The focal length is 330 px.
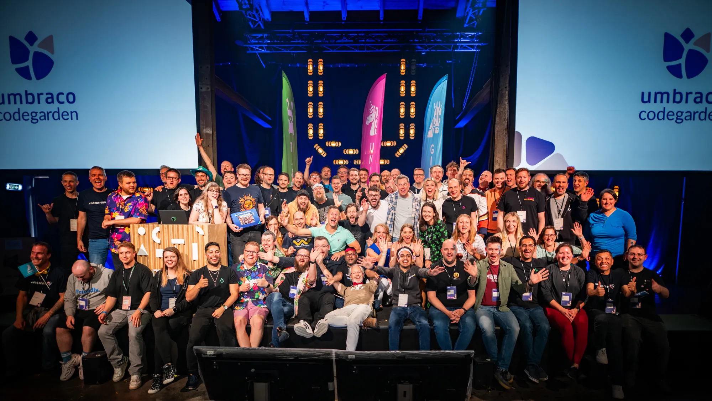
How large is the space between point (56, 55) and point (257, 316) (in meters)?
5.44

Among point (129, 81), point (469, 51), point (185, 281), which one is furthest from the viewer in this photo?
point (469, 51)

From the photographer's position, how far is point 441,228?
156 inches

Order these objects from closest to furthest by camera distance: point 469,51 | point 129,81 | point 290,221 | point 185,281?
point 185,281 → point 290,221 → point 129,81 → point 469,51

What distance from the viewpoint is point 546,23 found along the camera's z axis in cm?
517

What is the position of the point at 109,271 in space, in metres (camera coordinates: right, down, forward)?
(-2.74, 0.79, 3.68)

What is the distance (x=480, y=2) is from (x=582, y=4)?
154 cm

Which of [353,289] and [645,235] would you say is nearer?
[353,289]

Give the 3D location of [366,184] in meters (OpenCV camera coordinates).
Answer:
(0.18, -0.27, 5.68)

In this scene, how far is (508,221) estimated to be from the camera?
3.95m

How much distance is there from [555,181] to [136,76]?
6427 millimetres

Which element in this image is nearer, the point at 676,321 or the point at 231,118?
the point at 676,321

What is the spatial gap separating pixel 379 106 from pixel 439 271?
4.45 m

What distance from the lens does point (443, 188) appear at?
16.0 feet

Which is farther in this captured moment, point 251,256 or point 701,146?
point 701,146

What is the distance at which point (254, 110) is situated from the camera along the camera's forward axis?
7.91 metres

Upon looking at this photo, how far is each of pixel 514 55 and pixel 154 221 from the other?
633cm

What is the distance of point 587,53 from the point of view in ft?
16.9

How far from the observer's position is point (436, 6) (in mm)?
6758

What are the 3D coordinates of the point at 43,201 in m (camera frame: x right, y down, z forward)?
(-5.30, 0.01, 5.62)

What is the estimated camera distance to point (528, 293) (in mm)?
3596

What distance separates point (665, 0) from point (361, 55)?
18.8 feet

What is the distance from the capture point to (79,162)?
536 cm
